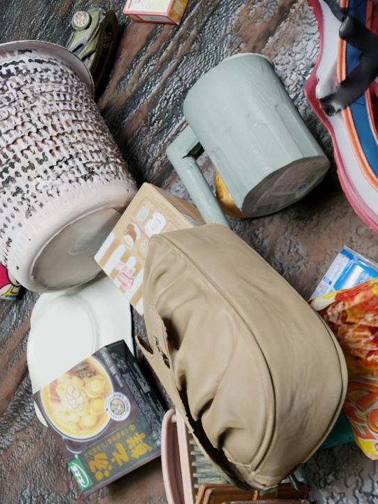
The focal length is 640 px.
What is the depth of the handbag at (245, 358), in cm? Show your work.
Edge pixels: (150, 239), (322, 442)
True size: about 19.7 cm
Size in the image = sqrt((322 - 150)^2 + (442 - 239)^2) = 266 px
Depth = focal length * true size / size in the image = 640 * 19.7 / 266 = 47.4 cm
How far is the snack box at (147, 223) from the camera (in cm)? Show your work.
Edge pixels: (183, 199), (119, 290)
True size: about 10.7 cm
Size in the image = sqrt((183 - 119)^2 + (290 - 199)^2) = 111 px
Depth = focal length * true size / size in the image = 640 * 10.7 / 111 = 61.7 cm
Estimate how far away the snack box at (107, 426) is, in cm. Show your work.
Edge pixels: (75, 365), (133, 470)
True size: about 11.7 cm
Size in the image = sqrt((133 - 75)^2 + (470 - 365)^2) = 120 px
Depth = focal length * true size / size in the image = 640 * 11.7 / 120 = 62.4 cm
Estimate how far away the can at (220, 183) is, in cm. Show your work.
Edge pixels: (253, 53), (226, 215)
True size: about 15.4 cm
Size in the image = sqrt((253 - 226)^2 + (215 - 53)^2) = 164 px
Depth = focal length * true size / size in the image = 640 * 15.4 / 164 = 60.1 cm
